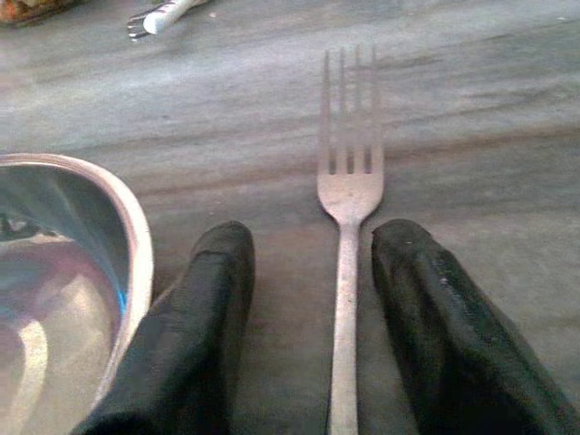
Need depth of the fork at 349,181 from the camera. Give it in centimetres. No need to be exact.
approximately 12 centimeters
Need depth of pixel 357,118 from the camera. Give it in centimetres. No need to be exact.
approximately 15 centimeters
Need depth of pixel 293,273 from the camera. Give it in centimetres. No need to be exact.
approximately 10 centimeters
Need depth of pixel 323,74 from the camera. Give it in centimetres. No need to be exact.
approximately 18 centimeters
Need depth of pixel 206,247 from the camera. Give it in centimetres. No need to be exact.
approximately 9 centimeters
